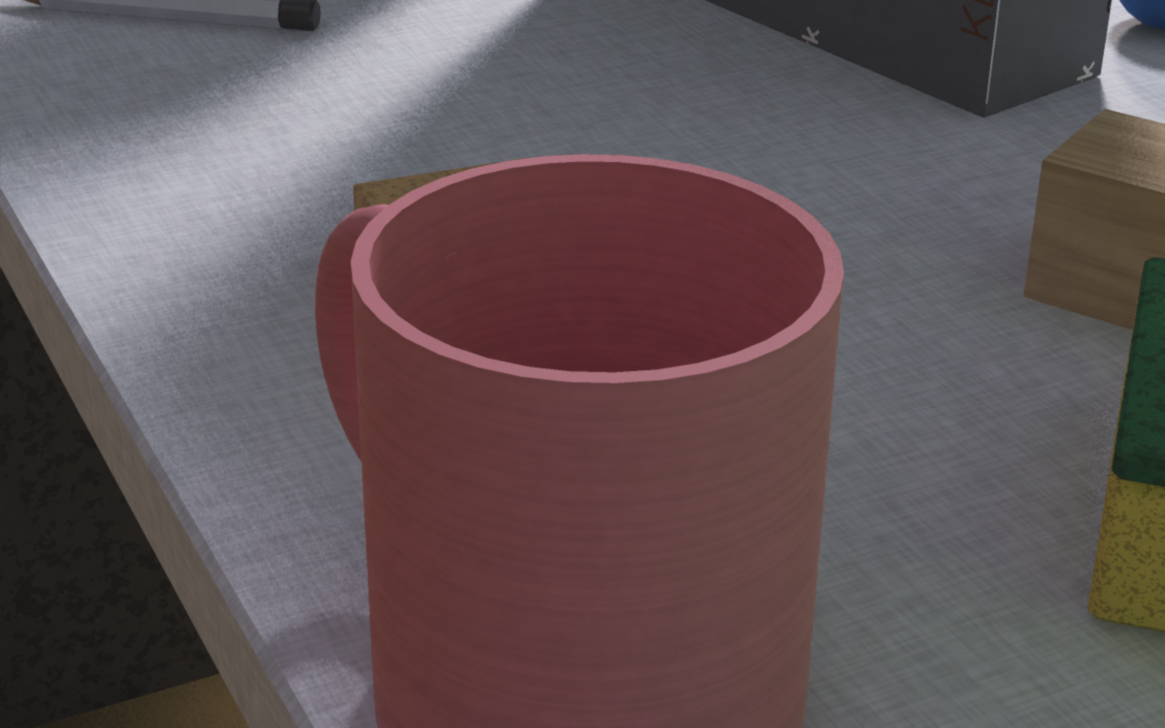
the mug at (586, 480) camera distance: 30 cm
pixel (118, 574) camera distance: 132 cm
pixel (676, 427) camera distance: 30 cm
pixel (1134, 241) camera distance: 49 cm
